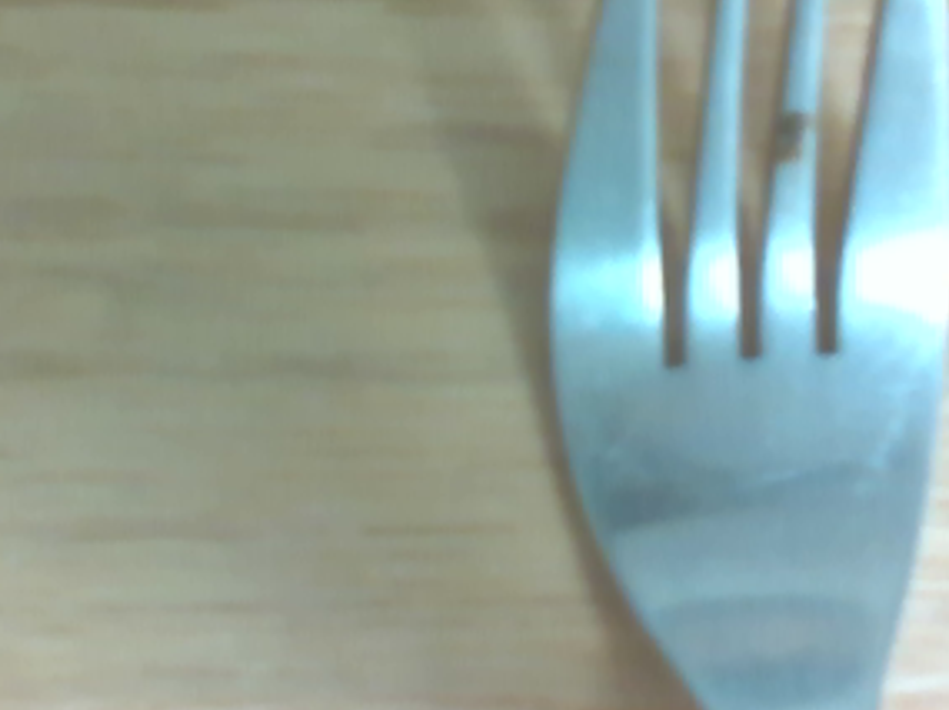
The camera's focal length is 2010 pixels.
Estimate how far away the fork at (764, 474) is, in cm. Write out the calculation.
Physical size ≈ 2.6 cm
Endpoints: (574, 474), (927, 474)
Size in the image = 927 − 574 = 353 px
Depth = focal length × physical size ÷ size in the image = 2010 × 2.6 ÷ 353 = 14.8 cm
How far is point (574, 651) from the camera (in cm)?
14.7
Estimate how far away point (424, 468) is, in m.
0.147
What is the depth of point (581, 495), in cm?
14.7
